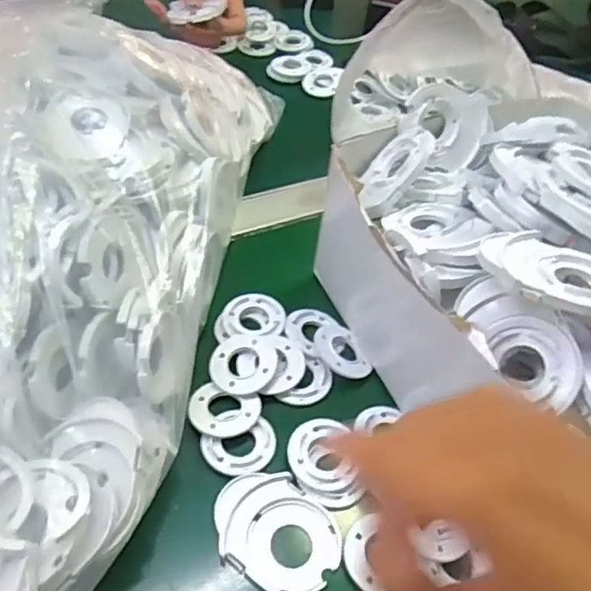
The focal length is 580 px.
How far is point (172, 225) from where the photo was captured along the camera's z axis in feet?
1.203

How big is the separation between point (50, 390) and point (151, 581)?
12.7 centimetres

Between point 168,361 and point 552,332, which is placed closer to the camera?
point 552,332

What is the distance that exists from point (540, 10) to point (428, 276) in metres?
0.616

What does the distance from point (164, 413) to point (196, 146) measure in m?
0.188

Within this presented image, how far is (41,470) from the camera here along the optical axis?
28.2cm

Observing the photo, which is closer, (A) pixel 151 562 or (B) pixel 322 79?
(A) pixel 151 562

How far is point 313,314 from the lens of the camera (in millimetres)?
421

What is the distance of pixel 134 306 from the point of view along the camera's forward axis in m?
0.330

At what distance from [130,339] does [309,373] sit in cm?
12.4

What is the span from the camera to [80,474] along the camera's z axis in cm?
28.6

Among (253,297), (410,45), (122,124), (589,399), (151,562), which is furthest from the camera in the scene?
(410,45)

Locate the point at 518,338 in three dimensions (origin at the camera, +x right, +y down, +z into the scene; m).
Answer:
(0.109, 0.021, 0.285)

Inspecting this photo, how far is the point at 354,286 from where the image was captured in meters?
0.418

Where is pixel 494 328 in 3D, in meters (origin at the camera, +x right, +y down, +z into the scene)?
(0.100, 0.017, 0.292)

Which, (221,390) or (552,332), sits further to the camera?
(221,390)

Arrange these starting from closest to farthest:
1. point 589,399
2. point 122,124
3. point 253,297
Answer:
point 589,399 < point 122,124 < point 253,297

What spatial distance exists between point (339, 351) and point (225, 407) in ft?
0.291

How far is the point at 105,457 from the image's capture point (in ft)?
0.991

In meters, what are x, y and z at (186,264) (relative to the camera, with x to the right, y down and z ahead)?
(-0.068, -0.019, 0.366)

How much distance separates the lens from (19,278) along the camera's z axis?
27.3 centimetres

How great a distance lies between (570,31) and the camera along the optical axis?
2.352ft

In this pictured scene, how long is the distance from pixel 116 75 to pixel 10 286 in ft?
0.675
